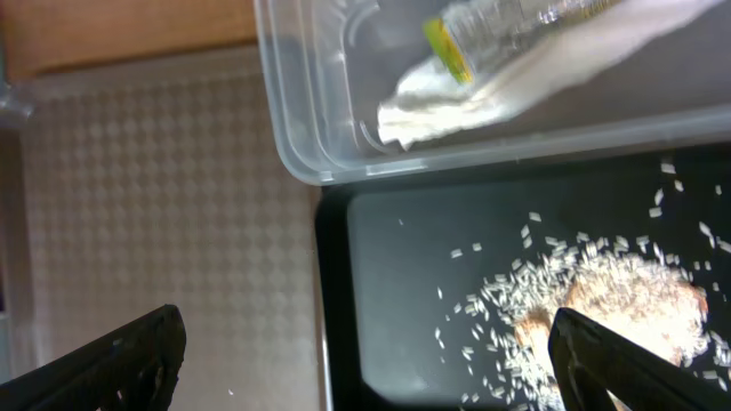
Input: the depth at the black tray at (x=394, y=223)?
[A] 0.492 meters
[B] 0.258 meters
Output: [B] 0.258 meters
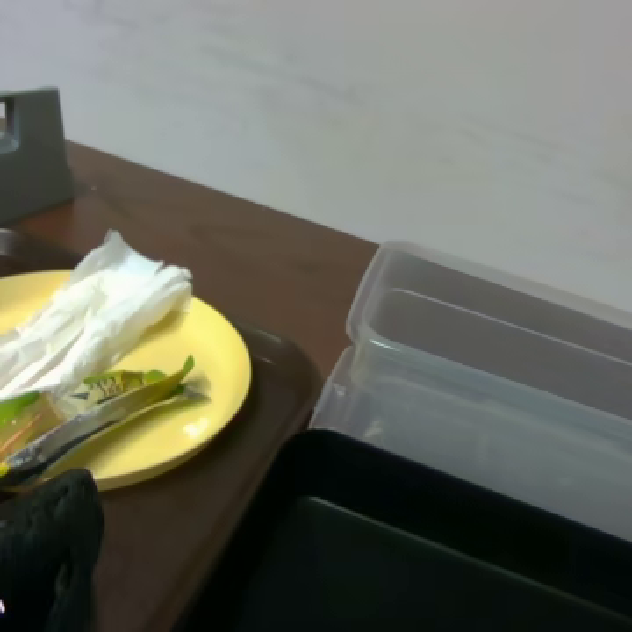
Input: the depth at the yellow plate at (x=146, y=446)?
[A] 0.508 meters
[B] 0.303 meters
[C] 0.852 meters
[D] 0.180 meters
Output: [B] 0.303 meters
